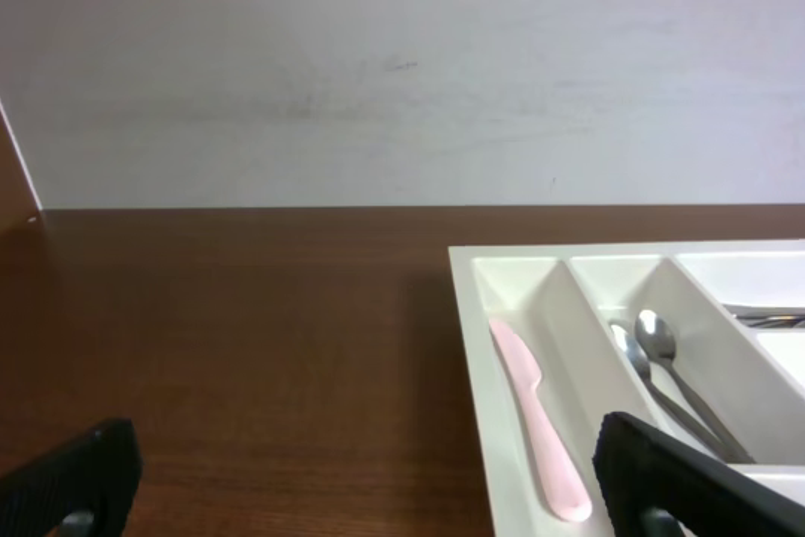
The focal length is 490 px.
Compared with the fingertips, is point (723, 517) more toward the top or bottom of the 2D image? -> Bottom.
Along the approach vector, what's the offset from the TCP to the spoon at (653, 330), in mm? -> 243 mm.
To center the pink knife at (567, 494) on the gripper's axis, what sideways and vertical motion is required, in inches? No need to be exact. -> Right by 4 in and down by 6 in.
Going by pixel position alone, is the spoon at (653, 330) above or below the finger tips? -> Above.
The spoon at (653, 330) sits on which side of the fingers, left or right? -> Right.
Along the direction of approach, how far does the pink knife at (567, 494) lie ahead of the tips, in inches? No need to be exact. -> 4 in.
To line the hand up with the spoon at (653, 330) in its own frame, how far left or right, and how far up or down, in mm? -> Right by 218 mm and down by 134 mm.
